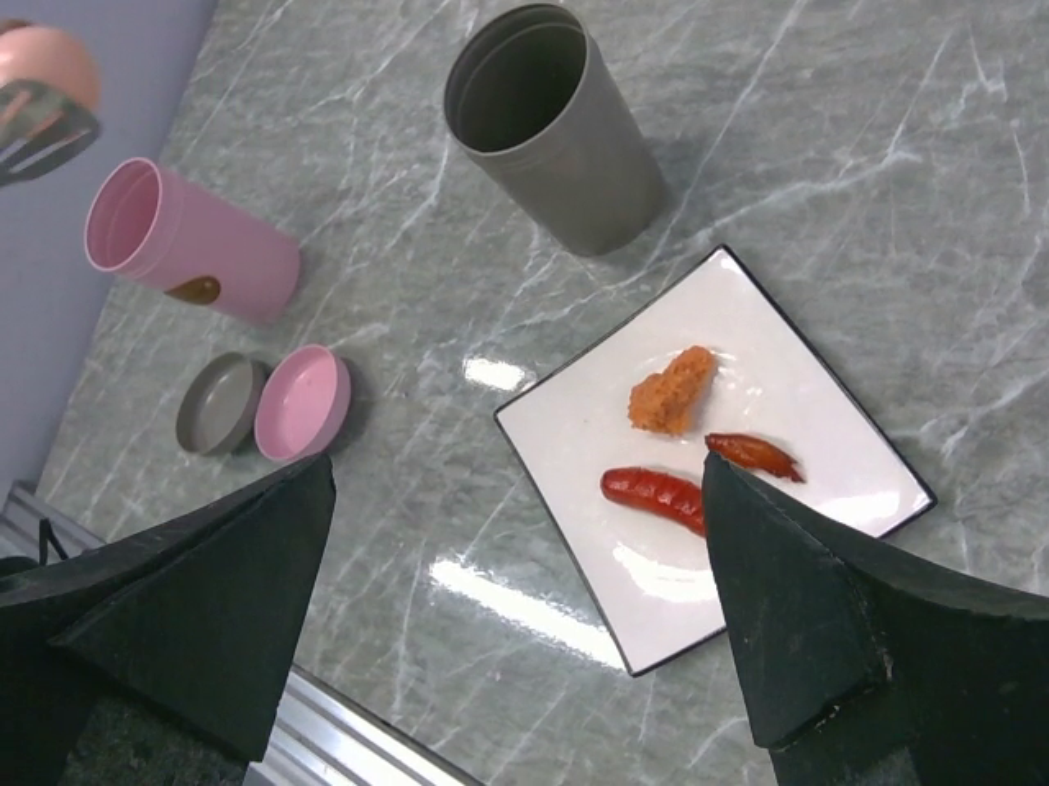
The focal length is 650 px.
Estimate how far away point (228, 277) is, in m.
0.605
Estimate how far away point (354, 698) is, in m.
0.531
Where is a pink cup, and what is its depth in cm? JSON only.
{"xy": [158, 230], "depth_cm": 53.8}
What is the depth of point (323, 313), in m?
0.641
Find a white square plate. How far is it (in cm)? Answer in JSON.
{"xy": [643, 564], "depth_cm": 43.5}
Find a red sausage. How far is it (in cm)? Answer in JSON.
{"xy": [664, 495], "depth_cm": 42.2}
